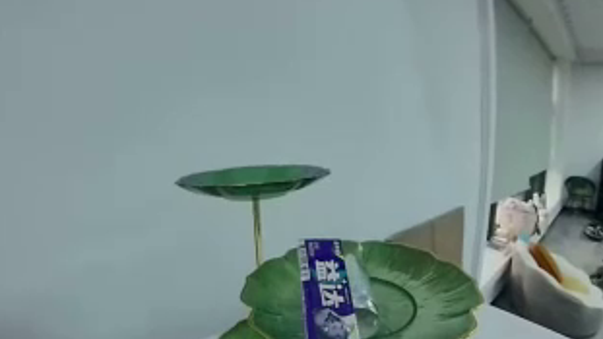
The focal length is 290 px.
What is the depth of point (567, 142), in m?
4.062
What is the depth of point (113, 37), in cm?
37.6
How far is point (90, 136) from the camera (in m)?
0.388
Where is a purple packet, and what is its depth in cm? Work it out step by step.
Location: (334, 338)
Edge pixels: (305, 325), (355, 320)
Span in the image = √((355 − 305)² + (325 − 320)²) = 50 px
Actual span ≈ 2.1 cm
Distance from the camera = focal length × actual span ÷ span in the image = 290 × 2.1 ÷ 50 = 12.2 cm
